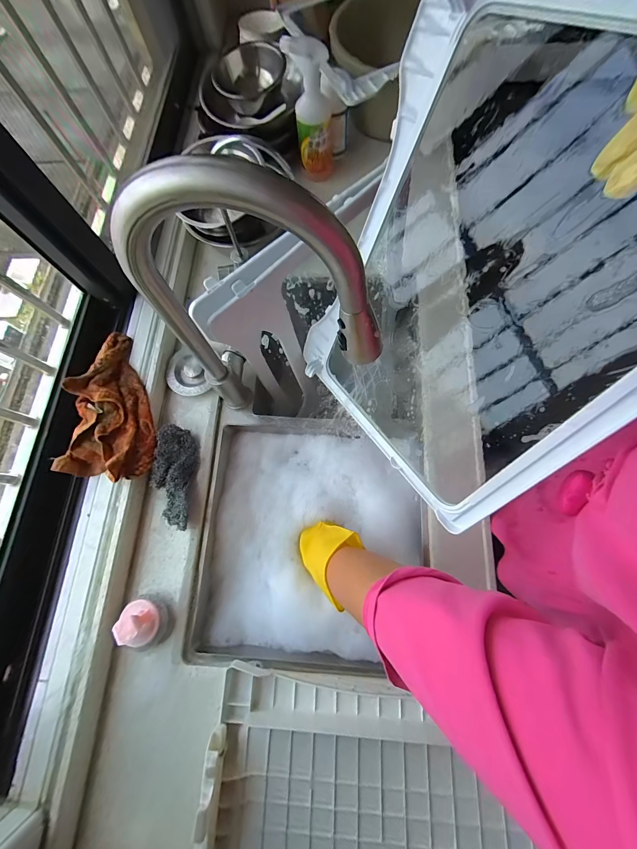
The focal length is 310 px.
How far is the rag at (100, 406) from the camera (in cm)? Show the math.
Opposite edges: (112, 332), (112, 482)
Real size ≈ 25.7 cm
Size in pixels = 482 - 332 = 150 px
Depth = focal length × real size / size in pixels = 310 × 25.7 / 150 = 53.1 cm
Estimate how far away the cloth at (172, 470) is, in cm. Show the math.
Opposite edges: (188, 429), (170, 526)
Real size ≈ 16.8 cm
Size in pixels = √((188 - 170)² + (526 - 429)²) = 99 px
Depth = focal length × real size / size in pixels = 310 × 16.8 / 99 = 52.6 cm
